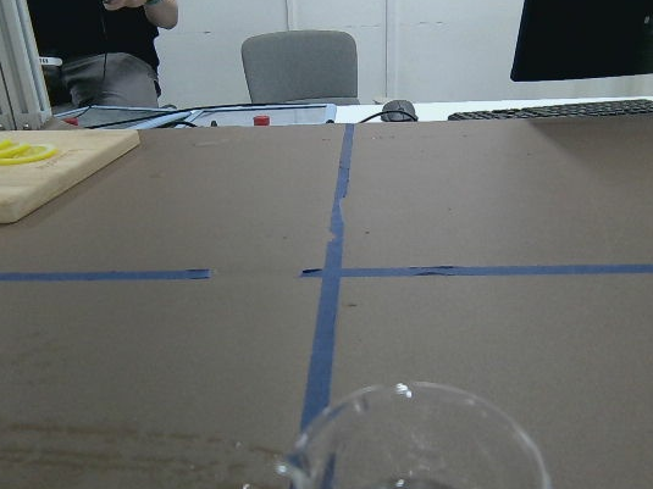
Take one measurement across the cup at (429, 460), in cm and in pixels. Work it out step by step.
Physical size ≈ 8.8 cm
Opposite edges: (281, 460), (542, 460)
Size in the image = 542 - 281 = 261 px
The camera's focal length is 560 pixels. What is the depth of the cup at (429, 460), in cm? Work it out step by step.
Depth = focal length · physical size / size in the image = 560 · 8.8 / 261 = 18.9 cm
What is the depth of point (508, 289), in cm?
30.1
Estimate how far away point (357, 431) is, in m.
0.206
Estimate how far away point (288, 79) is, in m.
2.114
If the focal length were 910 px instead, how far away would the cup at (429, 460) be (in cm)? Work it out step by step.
Depth = focal length · physical size / size in the image = 910 · 8.8 / 261 = 30.7 cm
